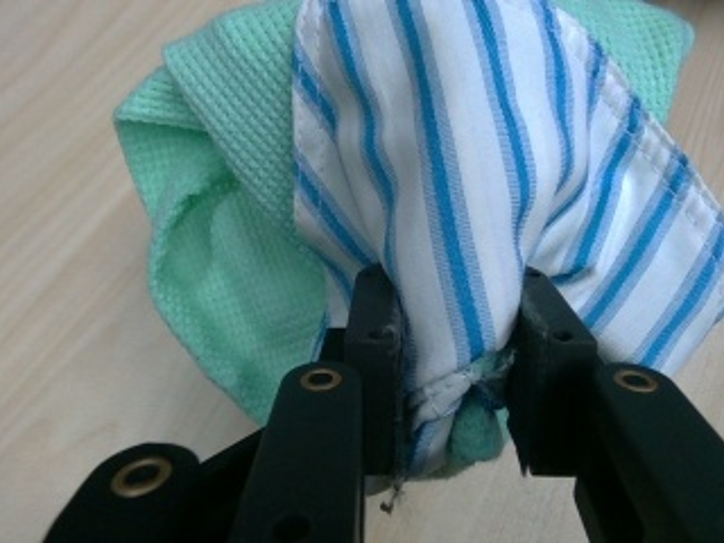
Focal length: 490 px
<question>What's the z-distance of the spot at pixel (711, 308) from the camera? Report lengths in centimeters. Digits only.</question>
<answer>9.3</answer>
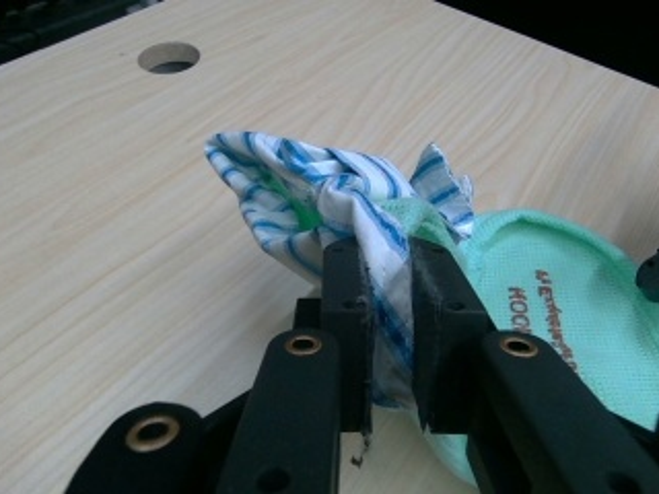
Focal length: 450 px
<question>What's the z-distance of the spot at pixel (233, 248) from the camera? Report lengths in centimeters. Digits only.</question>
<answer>25.4</answer>
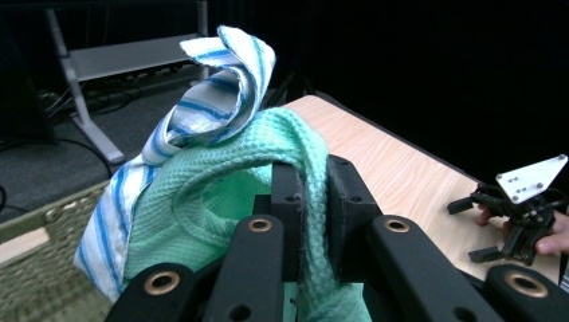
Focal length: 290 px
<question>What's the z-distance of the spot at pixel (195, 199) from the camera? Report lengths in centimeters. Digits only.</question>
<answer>11.5</answer>
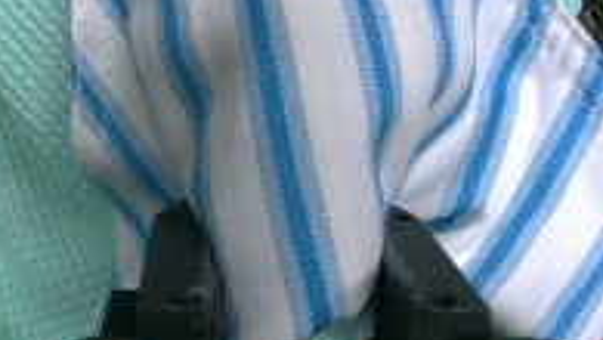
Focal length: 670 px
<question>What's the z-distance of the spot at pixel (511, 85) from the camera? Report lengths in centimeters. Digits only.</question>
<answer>10.8</answer>
